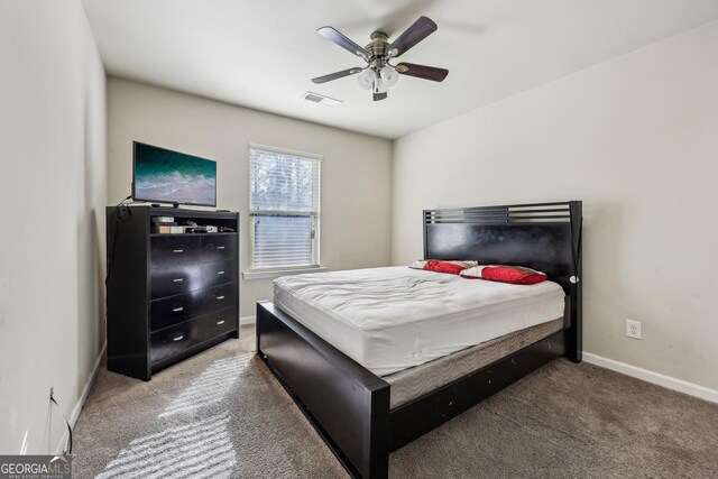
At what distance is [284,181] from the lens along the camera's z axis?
12.6 ft

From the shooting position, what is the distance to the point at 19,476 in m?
1.05

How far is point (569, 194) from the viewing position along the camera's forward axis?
2.75 m

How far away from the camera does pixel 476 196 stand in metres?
3.54

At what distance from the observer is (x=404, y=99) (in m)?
3.27

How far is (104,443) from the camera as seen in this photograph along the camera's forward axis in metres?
1.57

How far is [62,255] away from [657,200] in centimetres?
392

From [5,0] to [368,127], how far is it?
11.5 ft

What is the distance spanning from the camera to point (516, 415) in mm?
1812

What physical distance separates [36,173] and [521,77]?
3.48 meters

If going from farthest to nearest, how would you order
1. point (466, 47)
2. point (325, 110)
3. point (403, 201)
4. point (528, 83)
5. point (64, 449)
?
point (403, 201)
point (325, 110)
point (528, 83)
point (466, 47)
point (64, 449)

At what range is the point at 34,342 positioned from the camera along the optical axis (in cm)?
121

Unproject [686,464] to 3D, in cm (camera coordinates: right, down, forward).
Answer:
(159, 109, 146)

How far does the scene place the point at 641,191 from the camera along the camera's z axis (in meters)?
2.34

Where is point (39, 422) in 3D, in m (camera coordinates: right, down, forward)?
(-1.33, 0.76, 1.25)

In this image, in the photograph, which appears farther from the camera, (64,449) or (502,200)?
(502,200)

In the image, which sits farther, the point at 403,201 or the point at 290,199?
the point at 403,201

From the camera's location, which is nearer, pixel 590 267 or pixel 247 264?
pixel 590 267

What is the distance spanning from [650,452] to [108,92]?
15.4ft

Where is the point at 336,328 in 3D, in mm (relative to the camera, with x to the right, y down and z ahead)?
(-127, 488, 1651)

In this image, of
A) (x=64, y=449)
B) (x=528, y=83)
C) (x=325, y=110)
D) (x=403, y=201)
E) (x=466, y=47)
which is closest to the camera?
(x=64, y=449)

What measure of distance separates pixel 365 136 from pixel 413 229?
1.57 metres

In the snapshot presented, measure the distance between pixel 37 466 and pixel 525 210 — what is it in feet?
11.7
